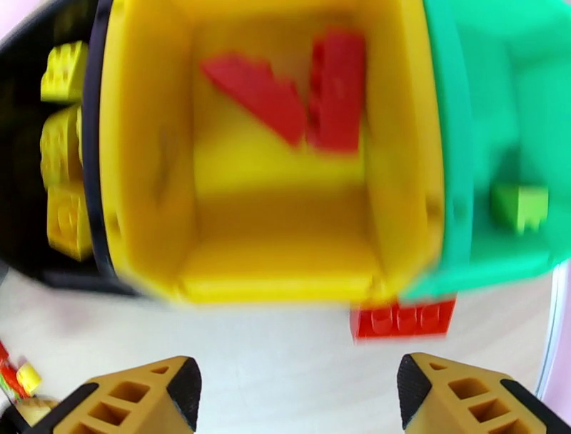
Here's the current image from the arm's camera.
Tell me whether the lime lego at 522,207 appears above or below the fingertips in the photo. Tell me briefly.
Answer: The lime lego at 522,207 appears above the fingertips in the photo.
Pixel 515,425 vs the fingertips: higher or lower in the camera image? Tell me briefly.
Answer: Pixel 515,425 is lower in the camera image.
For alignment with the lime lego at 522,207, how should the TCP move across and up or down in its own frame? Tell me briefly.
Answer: Adjust 132 mm to the right and 32 mm up.
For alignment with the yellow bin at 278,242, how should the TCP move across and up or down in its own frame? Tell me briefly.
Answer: Adjust 10 mm to the left and 3 mm up.
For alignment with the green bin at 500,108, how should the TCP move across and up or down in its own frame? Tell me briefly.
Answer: Adjust 138 mm to the right and 85 mm up.
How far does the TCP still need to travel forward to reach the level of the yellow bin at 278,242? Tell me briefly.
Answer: It's 81 mm.
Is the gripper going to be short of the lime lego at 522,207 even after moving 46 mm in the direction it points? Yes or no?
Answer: yes
